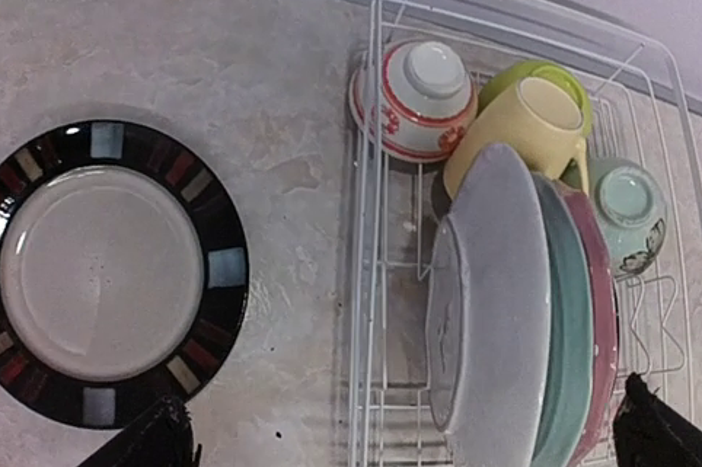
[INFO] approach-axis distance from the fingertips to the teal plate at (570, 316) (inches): 4
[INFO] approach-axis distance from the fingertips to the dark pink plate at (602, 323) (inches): 4
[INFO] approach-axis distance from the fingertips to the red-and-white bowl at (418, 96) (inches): 12
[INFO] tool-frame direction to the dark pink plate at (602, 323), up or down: down
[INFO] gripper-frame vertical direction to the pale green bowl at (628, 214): down
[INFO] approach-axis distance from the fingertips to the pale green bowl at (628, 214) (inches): 11
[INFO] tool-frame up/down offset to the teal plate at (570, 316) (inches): down 3
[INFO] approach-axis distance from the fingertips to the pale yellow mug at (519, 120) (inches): 10
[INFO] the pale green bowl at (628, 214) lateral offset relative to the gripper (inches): right 7
